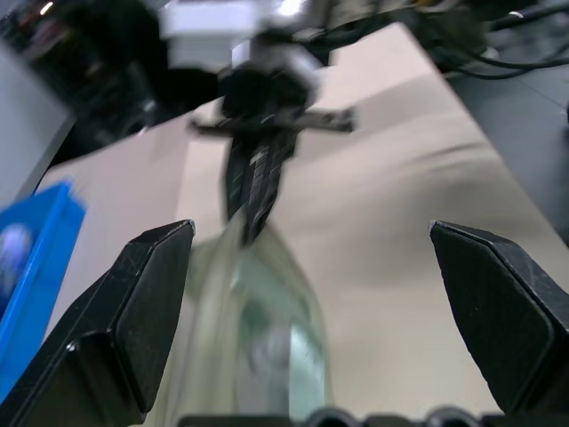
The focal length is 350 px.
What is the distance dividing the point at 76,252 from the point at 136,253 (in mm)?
546

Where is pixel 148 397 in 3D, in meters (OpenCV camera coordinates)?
(-0.028, 0.037, 0.071)

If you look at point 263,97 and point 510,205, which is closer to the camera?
point 263,97

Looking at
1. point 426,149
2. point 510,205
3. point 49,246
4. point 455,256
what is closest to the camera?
point 455,256

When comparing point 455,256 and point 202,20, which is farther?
point 202,20

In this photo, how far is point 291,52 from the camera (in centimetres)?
18.6

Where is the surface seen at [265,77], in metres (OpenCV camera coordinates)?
(-0.009, -0.072, 0.183)

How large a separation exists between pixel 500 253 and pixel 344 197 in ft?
1.011

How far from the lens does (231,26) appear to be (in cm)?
15.4

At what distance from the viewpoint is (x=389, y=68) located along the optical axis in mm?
495

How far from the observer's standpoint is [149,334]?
7.1cm

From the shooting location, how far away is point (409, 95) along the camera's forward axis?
1.460 ft

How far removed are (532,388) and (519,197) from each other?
0.965ft

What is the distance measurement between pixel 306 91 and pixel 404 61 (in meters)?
0.366

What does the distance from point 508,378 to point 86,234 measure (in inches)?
23.84

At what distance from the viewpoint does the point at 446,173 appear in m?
0.351

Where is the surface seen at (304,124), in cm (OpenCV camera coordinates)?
(1.2, -5.3, 20.1)

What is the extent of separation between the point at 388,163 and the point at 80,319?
0.369 metres

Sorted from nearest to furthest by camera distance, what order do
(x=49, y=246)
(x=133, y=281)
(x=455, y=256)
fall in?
(x=133, y=281), (x=455, y=256), (x=49, y=246)

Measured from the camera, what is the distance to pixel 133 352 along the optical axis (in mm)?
64

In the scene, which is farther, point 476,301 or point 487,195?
point 487,195

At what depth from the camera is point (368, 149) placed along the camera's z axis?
1.357 feet

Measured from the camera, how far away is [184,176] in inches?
21.17
